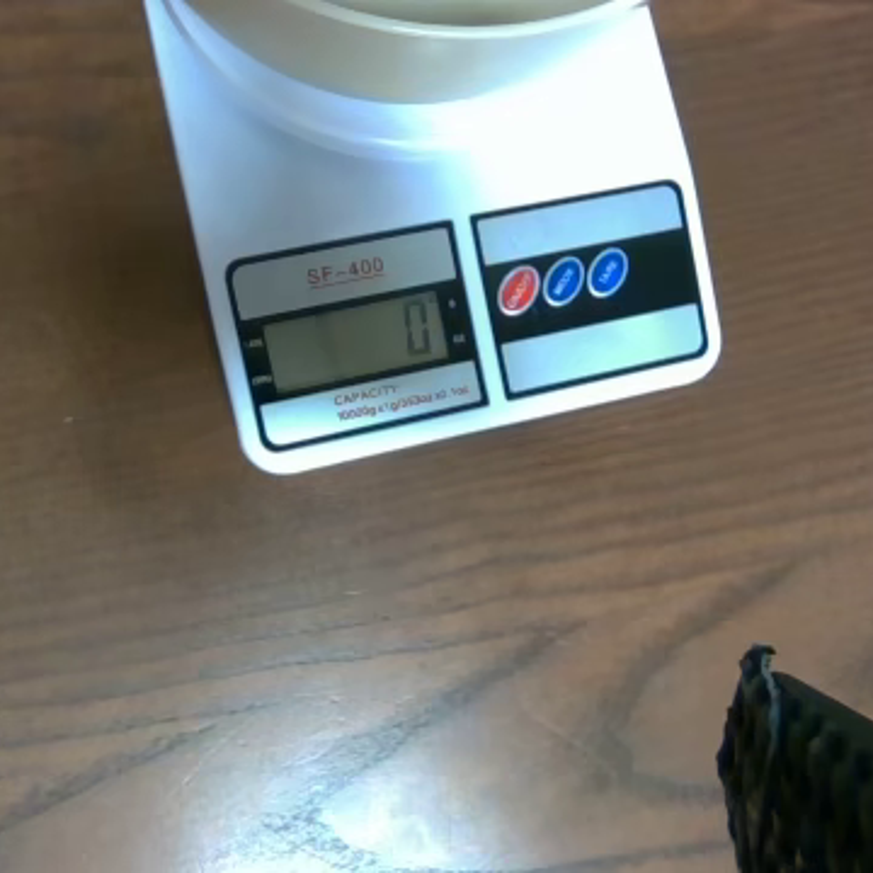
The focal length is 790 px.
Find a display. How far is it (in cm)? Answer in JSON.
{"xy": [345, 343], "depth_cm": 22.5}
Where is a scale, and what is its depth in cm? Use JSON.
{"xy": [454, 258], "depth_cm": 23.0}
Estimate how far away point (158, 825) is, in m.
0.226
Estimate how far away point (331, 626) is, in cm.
23.7
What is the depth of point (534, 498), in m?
0.247
